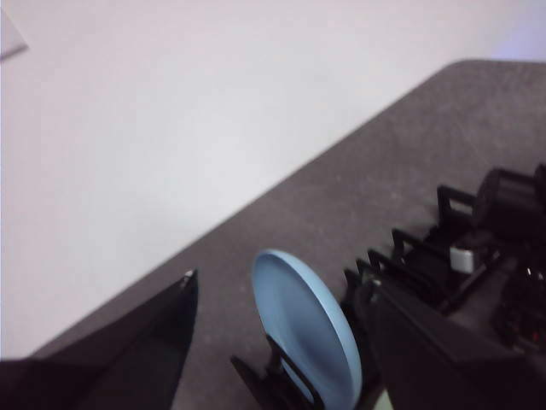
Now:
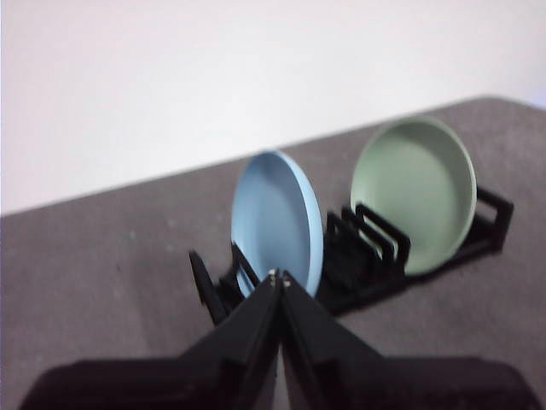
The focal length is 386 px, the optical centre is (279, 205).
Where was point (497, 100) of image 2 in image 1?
[466, 63]
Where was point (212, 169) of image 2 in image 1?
[219, 232]
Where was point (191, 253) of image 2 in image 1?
[232, 358]
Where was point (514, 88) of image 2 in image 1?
[478, 43]
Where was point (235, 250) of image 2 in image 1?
[270, 342]
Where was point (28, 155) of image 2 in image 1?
[48, 285]
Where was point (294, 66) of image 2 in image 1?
[262, 110]
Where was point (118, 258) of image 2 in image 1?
hidden
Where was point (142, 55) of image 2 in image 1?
[119, 160]
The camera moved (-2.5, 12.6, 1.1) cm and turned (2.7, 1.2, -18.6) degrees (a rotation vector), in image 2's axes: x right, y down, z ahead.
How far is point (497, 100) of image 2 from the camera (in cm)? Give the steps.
In image 1: (466, 63)
Lens distortion: small
With the camera's turn undone = (466, 63) rotated by (-2.7, -1.2, 18.6) degrees = (486, 148)
Shift in y = 148 - 100 = 48 px
Pixels from centre = 148 - 205 = -57 px
Depth = (focal length * move down - pixels from centre * move ahead) / shift = (386 * 12.6 - (-57) * 1.1) / 48 = (4863.6 - (-62.7)) / 48 = 4926.3 / 48 = 102.6 cm
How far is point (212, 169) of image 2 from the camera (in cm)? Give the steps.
In image 1: (219, 232)
Lens distortion: small
With the camera's turn undone = (219, 232) rotated by (-2.7, -1.2, 18.6) degrees = (202, 228)
Shift in y = 228 - 169 = 59 px
Pixels from centre = 228 - 205 = 23 px
Depth = (focal length * move down - pixels from centre * move ahead) / shift = (386 * 12.6 - 23 * 1.1) / 59 = (4863.6 - 25.3) / 59 = 4838.3 / 59 = 82.0 cm
